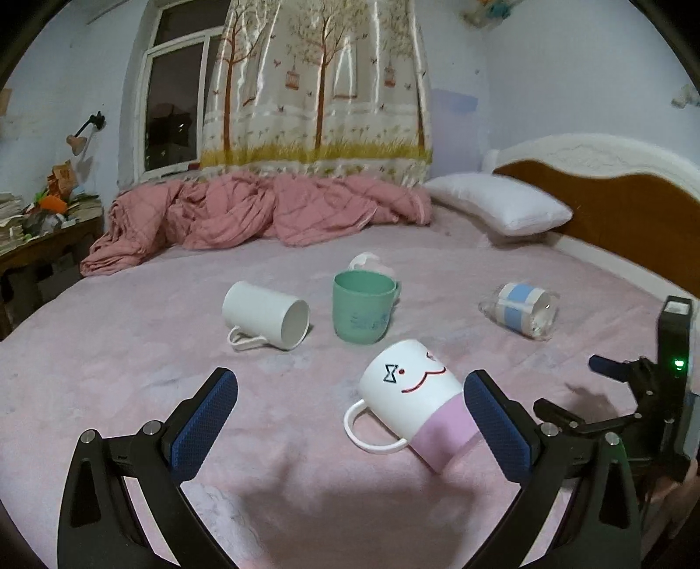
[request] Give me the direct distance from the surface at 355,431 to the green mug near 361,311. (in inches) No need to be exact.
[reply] 7 inches
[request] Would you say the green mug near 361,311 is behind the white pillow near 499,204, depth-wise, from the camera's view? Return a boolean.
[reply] false
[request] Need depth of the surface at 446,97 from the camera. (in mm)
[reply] 1167 millimetres
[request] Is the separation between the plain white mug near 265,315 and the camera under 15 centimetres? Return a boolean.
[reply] false
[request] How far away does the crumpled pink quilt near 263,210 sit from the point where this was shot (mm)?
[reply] 967 millimetres
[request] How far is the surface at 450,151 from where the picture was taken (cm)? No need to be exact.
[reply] 130 centimetres
